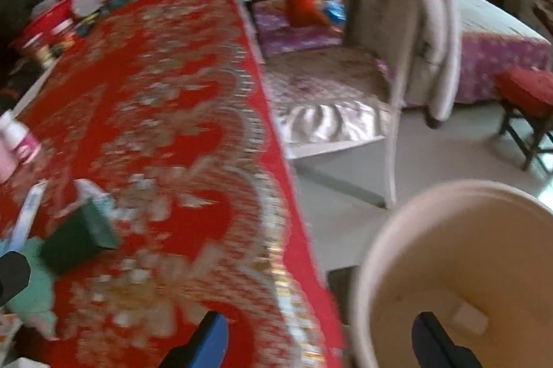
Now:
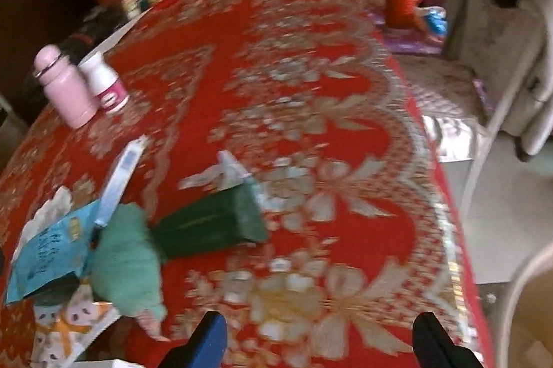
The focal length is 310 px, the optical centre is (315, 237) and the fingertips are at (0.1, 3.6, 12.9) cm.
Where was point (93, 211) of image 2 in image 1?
[4, 248]
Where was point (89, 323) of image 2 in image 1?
[4, 333]
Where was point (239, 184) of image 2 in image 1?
[84, 204]
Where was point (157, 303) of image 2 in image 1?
[47, 311]
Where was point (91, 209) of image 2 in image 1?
[3, 247]
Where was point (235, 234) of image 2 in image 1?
[93, 245]
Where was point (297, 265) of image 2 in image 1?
[139, 261]
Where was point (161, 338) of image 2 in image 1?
[53, 338]
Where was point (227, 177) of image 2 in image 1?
[81, 200]
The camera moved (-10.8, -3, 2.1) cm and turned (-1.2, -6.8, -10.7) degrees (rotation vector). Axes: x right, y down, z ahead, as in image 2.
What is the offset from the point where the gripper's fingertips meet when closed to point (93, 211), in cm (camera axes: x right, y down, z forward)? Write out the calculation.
Same point in image 1: (4, 248)
Lens distortion: too large to triangulate
Depth ≈ 21.4 cm
Right of the camera ≈ -18.9 cm
Down from the camera ≈ -2.3 cm
From the fingertips = (right, down, depth) - fingertips = (-18.9, -2.3, 21.4) - (0.1, 3.6, 12.9) = (-19.0, -5.9, 8.5) cm
Between the fingers? no
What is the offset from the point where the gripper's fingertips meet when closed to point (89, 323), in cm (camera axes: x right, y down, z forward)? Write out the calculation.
Same point in image 1: (4, 333)
Lens distortion: large, but it mostly cancels out here
With the camera's turn undone = (4, 333) rotated by (1.2, 6.8, 10.7) degrees = (61, 267)
Parallax in y = 267 - 323 = -56 px
Pixels from centre = 267 - 237 = 30 px
Depth = (focal length · move down - pixels from centre · move ahead) / parallax = (310 · (-3) - 30 · 2.1) / (-56) = (-930 - 63) / (-56) = -993 / (-56) = 17.7 cm
Right of the camera ≈ -16.6 cm
Down from the camera ≈ 6.3 cm
From the fingertips = (right, down, depth) - fingertips = (-16.6, 6.3, 17.7) - (0.1, 3.6, 12.9) = (-16.7, 2.7, 4.8) cm
Between the fingers? no
